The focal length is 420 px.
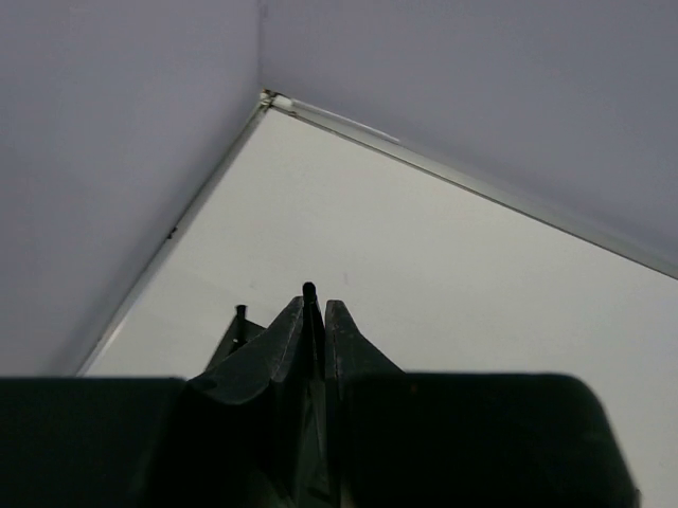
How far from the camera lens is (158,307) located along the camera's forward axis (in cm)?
44.4

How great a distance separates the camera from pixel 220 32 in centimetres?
44.4

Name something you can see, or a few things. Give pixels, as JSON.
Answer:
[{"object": "slim black stick", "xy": [308, 287]}]

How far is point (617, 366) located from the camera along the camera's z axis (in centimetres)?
47.8

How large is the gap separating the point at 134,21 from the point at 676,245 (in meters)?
0.677

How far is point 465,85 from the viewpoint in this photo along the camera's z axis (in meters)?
0.474

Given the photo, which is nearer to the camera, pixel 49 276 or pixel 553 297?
pixel 49 276

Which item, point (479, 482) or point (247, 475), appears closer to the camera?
point (479, 482)

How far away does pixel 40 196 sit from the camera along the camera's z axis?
12.04 inches

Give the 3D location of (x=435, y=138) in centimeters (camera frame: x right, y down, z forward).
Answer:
(13.8, -16.7, 56.3)

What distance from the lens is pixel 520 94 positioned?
0.457m

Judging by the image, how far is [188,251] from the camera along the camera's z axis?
18.75 inches

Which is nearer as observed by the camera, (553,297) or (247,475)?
(247,475)

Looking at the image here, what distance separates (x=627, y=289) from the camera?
52.5 centimetres

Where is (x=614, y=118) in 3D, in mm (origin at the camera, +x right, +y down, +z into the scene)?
(298, -152, 435)

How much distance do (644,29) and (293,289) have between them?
1.347 feet

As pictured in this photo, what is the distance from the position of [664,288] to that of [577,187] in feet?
0.569

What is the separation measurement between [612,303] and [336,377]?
55.7 centimetres
